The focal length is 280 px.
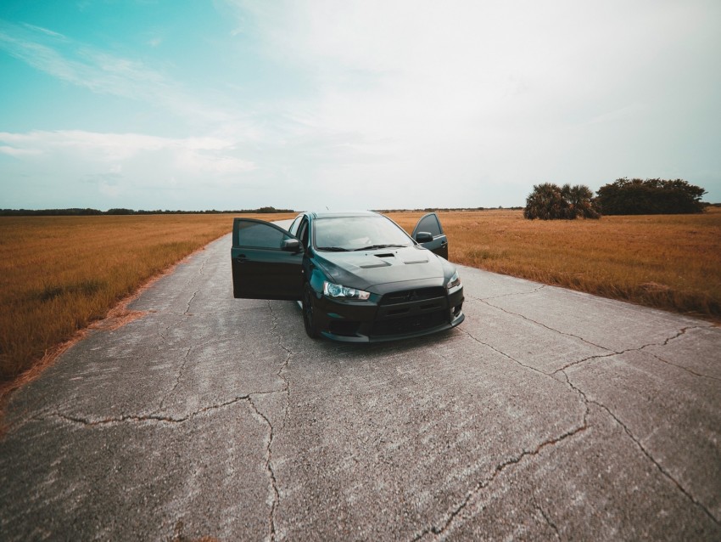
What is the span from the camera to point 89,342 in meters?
3.38

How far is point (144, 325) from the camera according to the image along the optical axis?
12.8 ft

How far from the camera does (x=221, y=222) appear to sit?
129 ft

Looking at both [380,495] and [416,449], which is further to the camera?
[416,449]

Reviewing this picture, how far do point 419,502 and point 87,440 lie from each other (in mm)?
2200

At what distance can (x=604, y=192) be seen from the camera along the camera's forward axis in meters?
43.0

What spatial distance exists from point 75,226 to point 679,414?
4920 cm

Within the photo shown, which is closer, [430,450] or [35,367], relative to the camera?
[430,450]

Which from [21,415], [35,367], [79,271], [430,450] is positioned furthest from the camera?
[79,271]

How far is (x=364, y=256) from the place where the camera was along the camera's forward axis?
3.46 meters

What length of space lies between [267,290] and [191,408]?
195 cm

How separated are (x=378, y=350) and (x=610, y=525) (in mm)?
2035

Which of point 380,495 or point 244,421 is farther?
point 244,421

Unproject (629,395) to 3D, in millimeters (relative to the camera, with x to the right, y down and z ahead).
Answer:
(2120, 978, 2193)

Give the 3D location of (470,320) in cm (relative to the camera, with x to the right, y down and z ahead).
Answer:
(151, 68, 384)

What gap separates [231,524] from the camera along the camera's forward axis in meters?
1.36

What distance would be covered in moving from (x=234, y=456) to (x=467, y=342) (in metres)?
2.50

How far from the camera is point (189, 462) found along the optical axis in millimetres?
1723

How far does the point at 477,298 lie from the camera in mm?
4836

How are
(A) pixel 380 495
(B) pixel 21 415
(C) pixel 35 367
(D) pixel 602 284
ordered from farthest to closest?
(D) pixel 602 284
(C) pixel 35 367
(B) pixel 21 415
(A) pixel 380 495

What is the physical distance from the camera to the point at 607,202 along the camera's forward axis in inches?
1645

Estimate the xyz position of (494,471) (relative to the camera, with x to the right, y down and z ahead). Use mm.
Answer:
(765, 1149, 1597)

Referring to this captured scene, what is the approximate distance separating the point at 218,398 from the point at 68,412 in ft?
3.56
